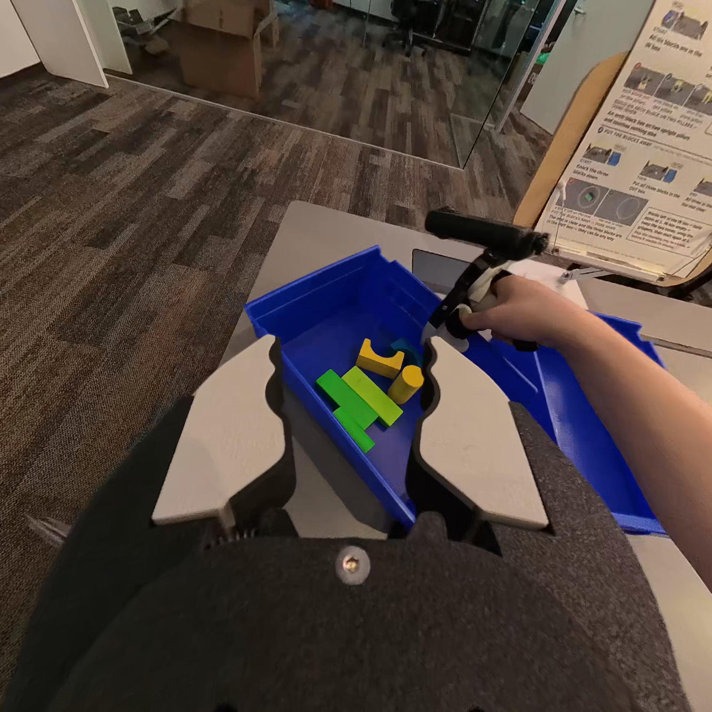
Q: Looking at this photo, what's the depth of pixel [71, 16]? Round it. Don't use digits.
A: One hundred ninety centimetres.
Q: the depth at pixel [308, 137]? Round it. Don't use digits.
A: Two hundred thirty-eight centimetres.
Q: Distance from camera to pixel [559, 142]: does it exceed 94 centimetres? (Y/N)
A: N.
Q: When you look at this photo, can you tell me which of the two, pixel [435, 314] or pixel [161, 249], is positioned farther away from the camera that took it?
A: Pixel [161, 249].
Q: Report the depth value at pixel [447, 277]. Round it. Don't use digits.
A: Sixty centimetres.
Q: Check whether the distance from the camera to pixel [32, 318] is below 200 centimetres. (Y/N)
A: Y.
Q: need distance pixel [435, 314] to pixel [559, 142]
Round it. Don't use digits.
A: Thirty centimetres.
